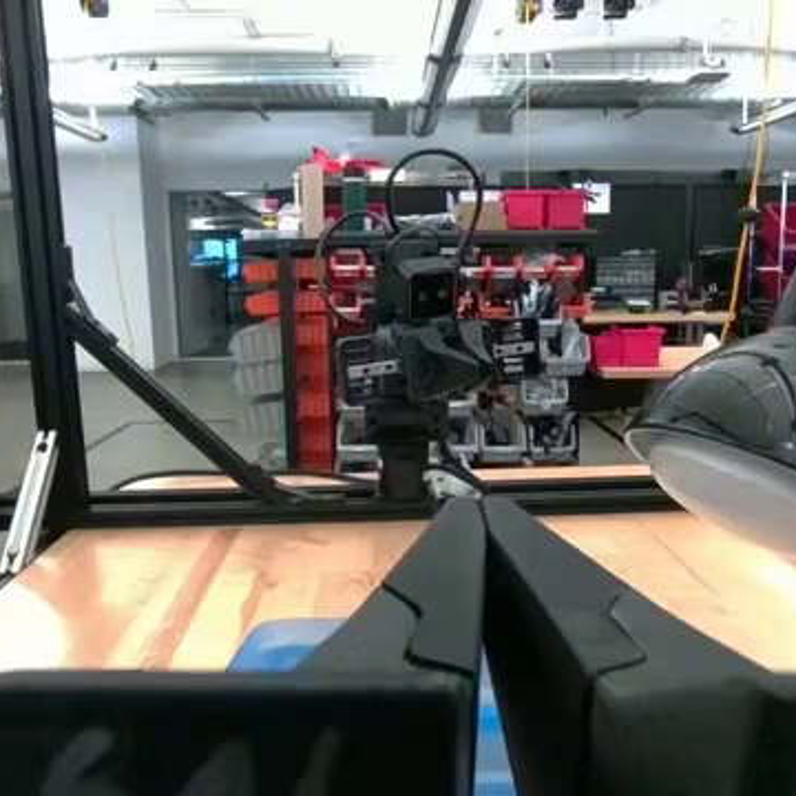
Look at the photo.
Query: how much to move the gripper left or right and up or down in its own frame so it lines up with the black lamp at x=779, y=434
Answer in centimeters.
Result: Move 13.7cm right and 5.7cm down.
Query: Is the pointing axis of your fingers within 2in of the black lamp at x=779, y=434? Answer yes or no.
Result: No
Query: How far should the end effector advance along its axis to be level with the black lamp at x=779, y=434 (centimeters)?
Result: Something like 16.6cm.
